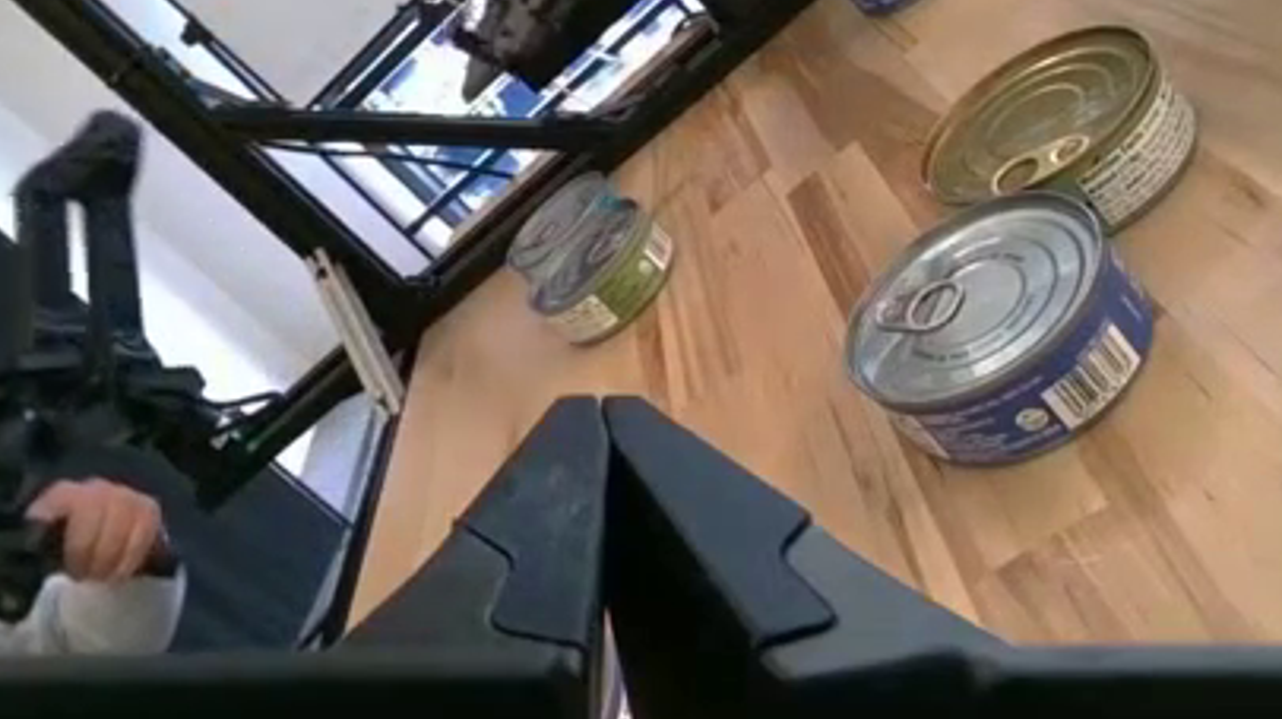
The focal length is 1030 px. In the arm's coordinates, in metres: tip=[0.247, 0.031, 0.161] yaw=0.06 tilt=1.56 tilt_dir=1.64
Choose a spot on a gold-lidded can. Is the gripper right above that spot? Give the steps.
Gold-lidded can: at (1074, 121)
Going straight down, the gripper lands: below the image
Error right in the image ≈ 0.114 m
Error up in the image ≈ 0.244 m
Image right, in the arm's axes = (cos(yaw), sin(yaw)) = (cos(0.06), sin(0.06)) = (0.998, 0.060)
Image up, in the arm's axes = (-sin(yaw), cos(yaw)) = (-0.060, 0.998)
Move = error right × image right + error up × image up = 0.114 × (0.998, 0.060) + 0.244 × (-0.060, 0.998) = (0.099, 0.250) m
New position = tip + move = (0.247, 0.031) + (0.099, 0.250) = (0.346, 0.281) m
Length of the move = √(0.099² + 0.250²) = 0.269 m
Lined up (within 0.02 m)? 0.269 ≥ 0.02, so no
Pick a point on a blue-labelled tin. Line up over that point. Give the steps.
Blue-labelled tin: at (1005, 321)
Going straight down, the gripper lands: below the image
Error right in the image ≈ 0.050 m
Error up in the image ≈ 0.177 m
Image right, in the arm's axes = (cos(yaw), sin(yaw)) = (cos(0.06), sin(0.06)) = (0.998, 0.060)
Image up, in the arm's axes = (-sin(yaw), cos(yaw)) = (-0.060, 0.998)
Move = error right × image right + error up × image up = 0.050 × (0.998, 0.060) + 0.177 × (-0.060, 0.998) = (0.039, 0.180) m
New position = tip + move = (0.247, 0.031) + (0.039, 0.180) = (0.286, 0.211) m
Length of the move = √(0.039² + 0.180²) = 0.184 m
Lined up to begin with (within 0.02 m)? 0.184 ≥ 0.02, so no
